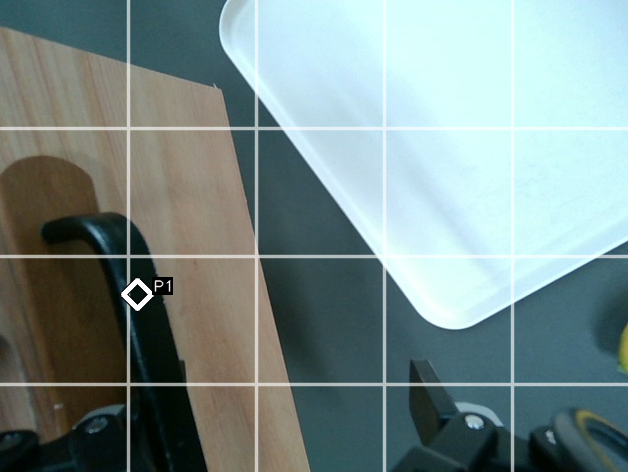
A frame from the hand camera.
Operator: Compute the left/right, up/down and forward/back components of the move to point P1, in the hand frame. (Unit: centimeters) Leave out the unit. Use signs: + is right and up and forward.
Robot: -4.4, 4.1, -3.8
